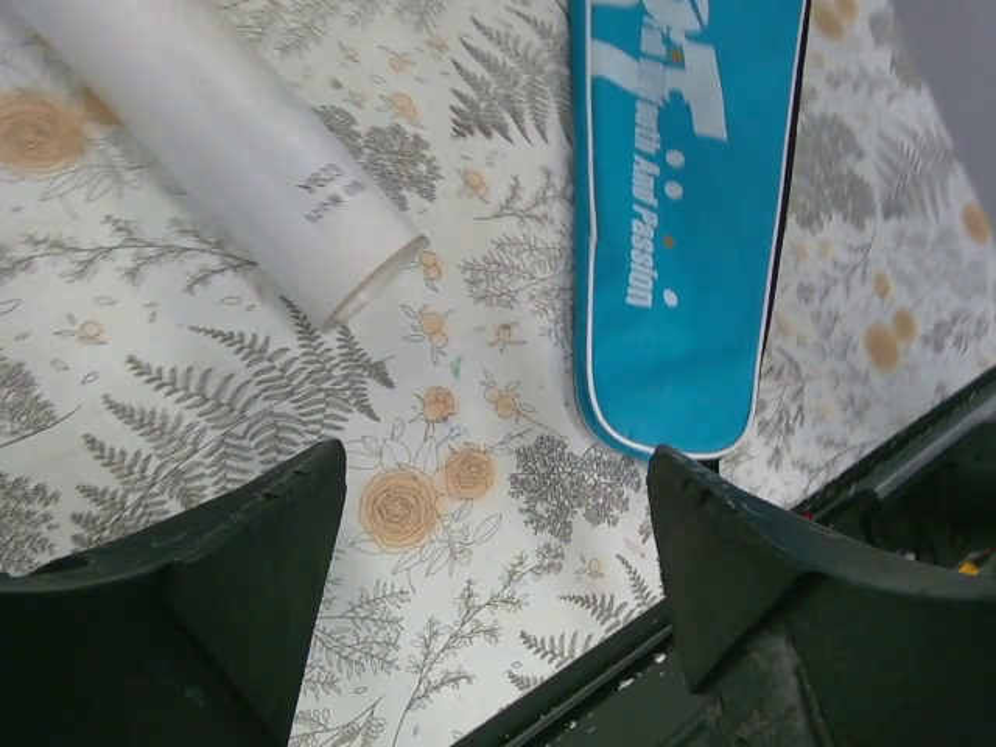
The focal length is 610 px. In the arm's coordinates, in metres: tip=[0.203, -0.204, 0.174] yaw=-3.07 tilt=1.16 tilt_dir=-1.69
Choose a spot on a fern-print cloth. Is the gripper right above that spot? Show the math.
Fern-print cloth: pixel (161, 374)
Going straight down, the gripper lands at: (359, 494)
Offset right in the picture ≈ -0.093 m
Offset up in the picture ≈ 0.049 m
Picture right, in the arm's axes = (cos(yaw), sin(yaw)) = (cos(-3.07), sin(-3.07)) = (-0.997, -0.072)
Picture up, in the arm's axes = (-sin(yaw), cos(yaw)) = (0.072, -0.997)
Move = offset right × picture right + offset up × picture up = -0.093 × (-0.997, -0.072) + 0.049 × (0.072, -0.997) = (0.096, -0.042) m
Goal = tip + move = (0.203, -0.204) + (0.096, -0.042) = (0.299, -0.246) m
Length of the move = √(0.096² + (-0.042)²) = 0.105 m
Lined up (within 0.02 m)? 0.105 ≥ 0.02, so no
